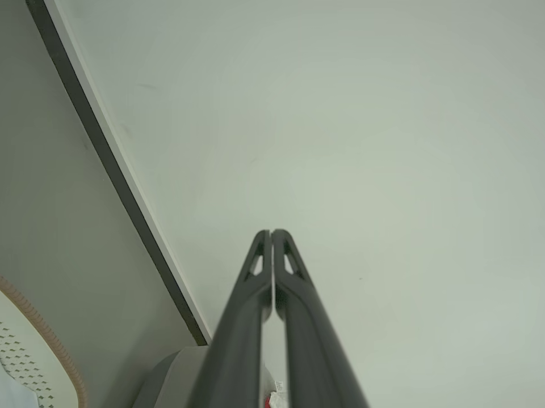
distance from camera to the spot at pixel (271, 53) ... 555mm
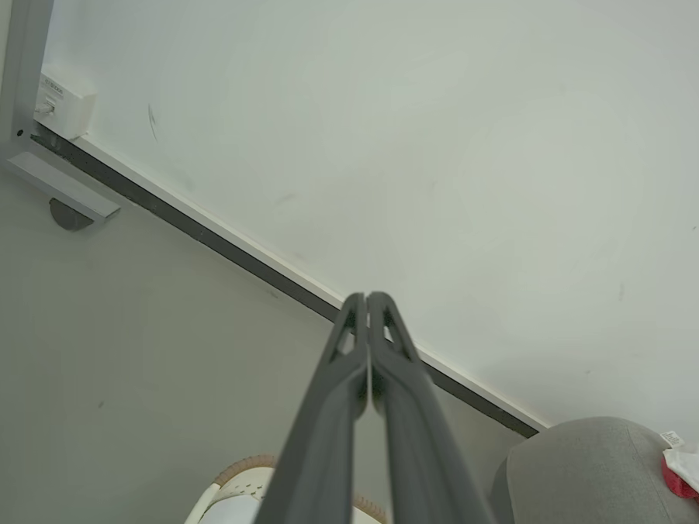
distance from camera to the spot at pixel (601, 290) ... 712mm
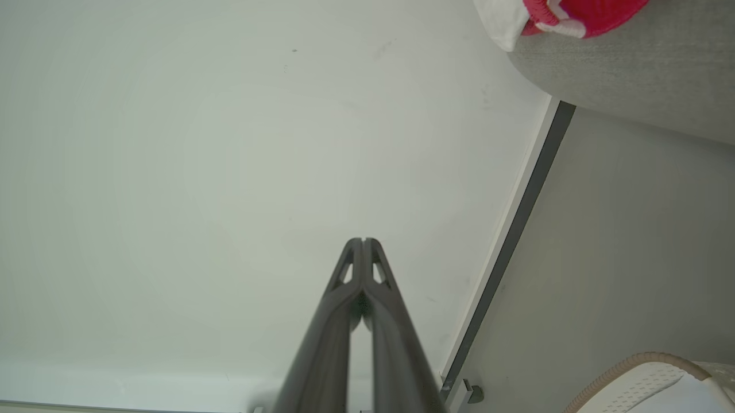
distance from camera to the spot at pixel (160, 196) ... 635mm
